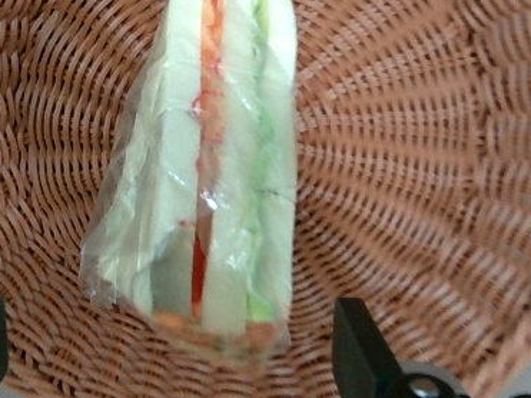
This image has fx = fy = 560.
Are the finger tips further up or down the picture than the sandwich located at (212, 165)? In the picture, the finger tips appear further down.
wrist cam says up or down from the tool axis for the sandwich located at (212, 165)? Head up to aim at the sandwich located at (212, 165).
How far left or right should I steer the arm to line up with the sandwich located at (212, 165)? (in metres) Just about 0.011 m right.
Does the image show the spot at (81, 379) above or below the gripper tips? The spot at (81, 379) appears below the gripper tips in the image.
